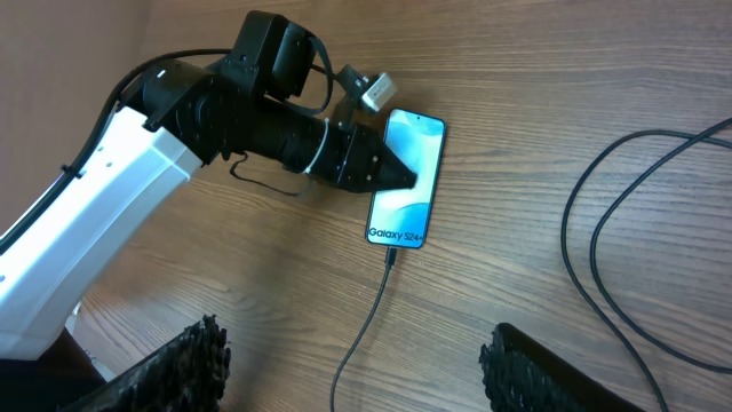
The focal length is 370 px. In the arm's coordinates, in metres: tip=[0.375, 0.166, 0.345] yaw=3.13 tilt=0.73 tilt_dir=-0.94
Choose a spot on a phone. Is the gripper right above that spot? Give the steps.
Phone: at (415, 131)
Spot straight below the gripper: (515, 276)
Gap right in the picture: about -0.105 m
Gap up in the picture: about 0.173 m
Picture right, in the arm's axes = (cos(yaw), sin(yaw)) = (cos(3.13), sin(3.13)) = (-1.000, 0.012)
Picture up, in the arm's axes = (-sin(yaw), cos(yaw)) = (-0.012, -1.000)
Move = gap right * picture right + gap up * picture up = -0.105 * (-1.000, 0.012) + 0.173 * (-0.012, -1.000) = (0.103, -0.174) m
Goal = tip + move = (0.375, 0.166) + (0.103, -0.174) = (0.478, -0.008) m
Distance to move = sqrt(0.103^2 + (-0.174)^2) = 0.202 m
Lined up (within 0.02 m)? 0.202 >= 0.02, so no
